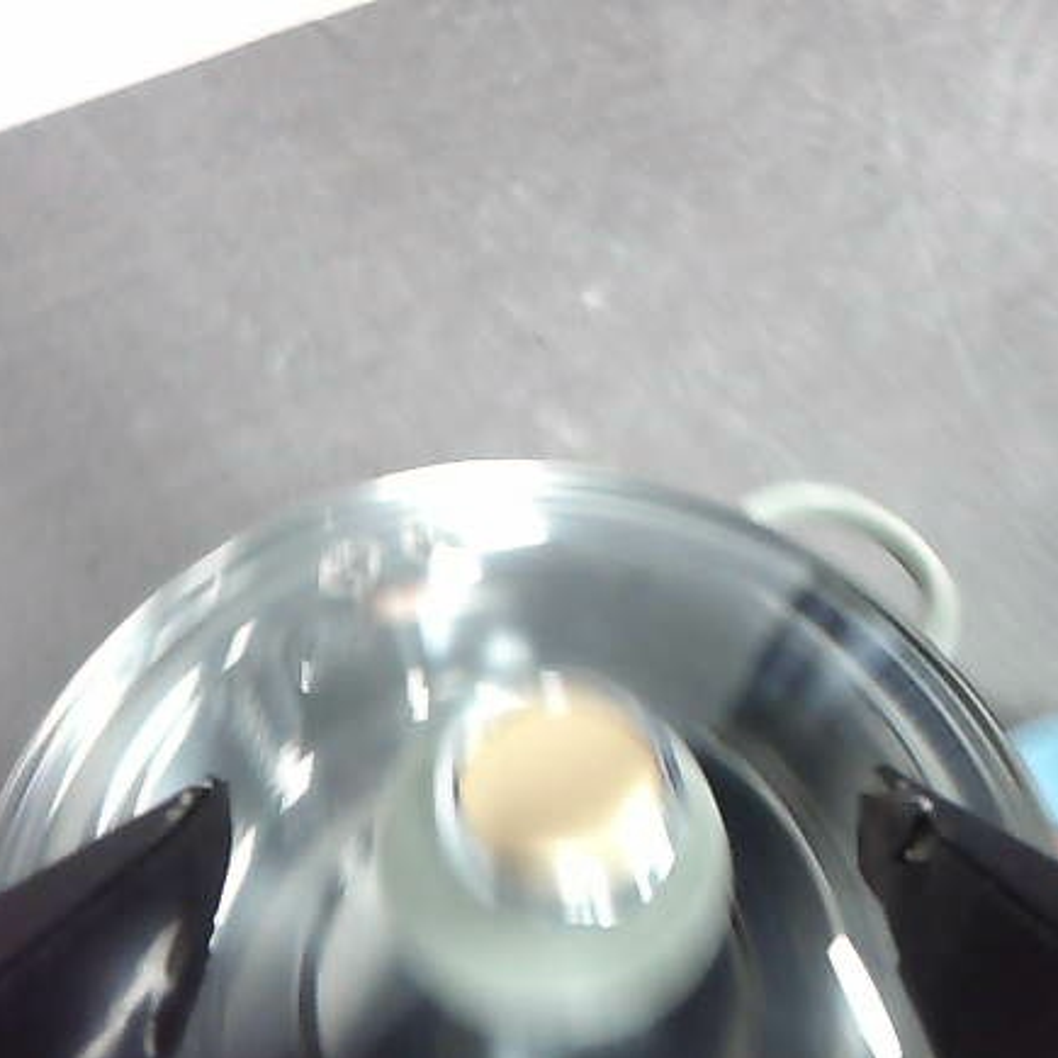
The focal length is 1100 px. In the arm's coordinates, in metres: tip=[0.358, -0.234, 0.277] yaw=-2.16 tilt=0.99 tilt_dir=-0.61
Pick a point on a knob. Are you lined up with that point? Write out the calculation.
Knob: pixel (558, 840)
Where the gripper would land, going straight down: (538, 1015)
Error right in the picture ≈ 0.002 m
Error up in the picture ≈ 0.023 m
Picture right, in the arm's axes = (cos(yaw), sin(yaw)) = (cos(-2.16), sin(-2.16)) = (-0.556, -0.831)
Picture up, in the arm's axes = (-sin(yaw), cos(yaw)) = (0.831, -0.556)
Move = error right * picture right + error up * picture up = 0.002 * (-0.556, -0.831) + 0.023 * (0.831, -0.556) = (0.018, -0.014) m
Goal = tip + move = (0.358, -0.234) + (0.018, -0.014) = (0.376, -0.248) m
Distance to move = sqrt(0.018^2 + (-0.014)^2) = 0.023 m
Lined up (within 0.02 m)? 0.023 >= 0.02, so no
